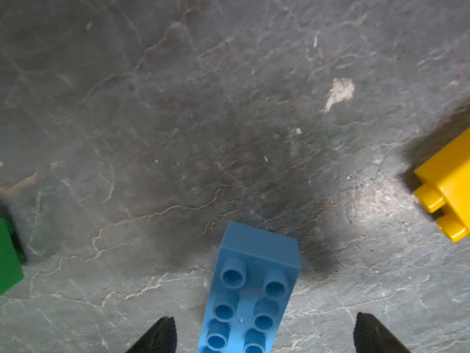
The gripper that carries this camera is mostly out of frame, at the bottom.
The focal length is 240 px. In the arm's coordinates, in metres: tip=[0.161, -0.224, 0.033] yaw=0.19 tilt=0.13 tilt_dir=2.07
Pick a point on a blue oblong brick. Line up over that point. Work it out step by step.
Blue oblong brick: pixel (247, 304)
Going straight down, the gripper lands at: (265, 332)
Error right in the image ≈ -0.007 m
Error up in the image ≈ 0.010 m
Image right, in the arm's axes = (cos(yaw), sin(yaw)) = (cos(0.19), sin(0.19)) = (0.982, 0.189)
Image up, in the arm's axes = (-sin(yaw), cos(yaw)) = (-0.189, 0.982)
Move = error right × image right + error up × image up = -0.007 × (0.982, 0.189) + 0.010 × (-0.189, 0.982) = (-0.009, 0.008) m
Target = tip + move = (0.161, -0.224) + (-0.009, 0.008) = (0.152, -0.216) m
Distance to move = √((-0.009)² + 0.008²) = 0.012 m
Lined up already (within 0.02 m)? 0.012 < 0.02, so yes
